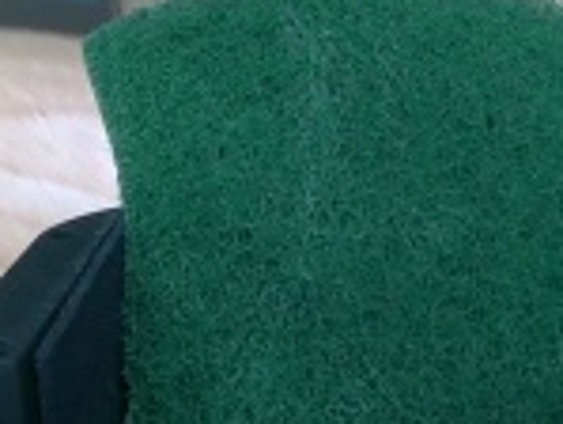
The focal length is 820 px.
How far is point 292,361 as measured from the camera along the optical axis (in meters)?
0.083

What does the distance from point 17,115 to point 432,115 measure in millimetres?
111

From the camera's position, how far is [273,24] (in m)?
0.097

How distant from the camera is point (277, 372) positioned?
0.273 ft

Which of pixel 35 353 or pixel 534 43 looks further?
pixel 534 43

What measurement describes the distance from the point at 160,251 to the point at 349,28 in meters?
0.034

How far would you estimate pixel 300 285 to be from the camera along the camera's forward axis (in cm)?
8.6

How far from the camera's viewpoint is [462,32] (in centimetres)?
9.7

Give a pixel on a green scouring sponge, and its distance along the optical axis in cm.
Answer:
(387, 357), 8.3 cm

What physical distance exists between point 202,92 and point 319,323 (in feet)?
0.099

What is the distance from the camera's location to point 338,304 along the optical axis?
8.5 centimetres

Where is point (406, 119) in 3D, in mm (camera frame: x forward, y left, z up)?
(92, -14, 10)

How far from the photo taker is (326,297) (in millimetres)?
85

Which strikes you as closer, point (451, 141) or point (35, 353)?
point (35, 353)

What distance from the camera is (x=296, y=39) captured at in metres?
0.096

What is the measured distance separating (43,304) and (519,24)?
2.48 inches

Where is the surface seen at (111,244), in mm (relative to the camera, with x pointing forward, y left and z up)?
(90, 18, -4)
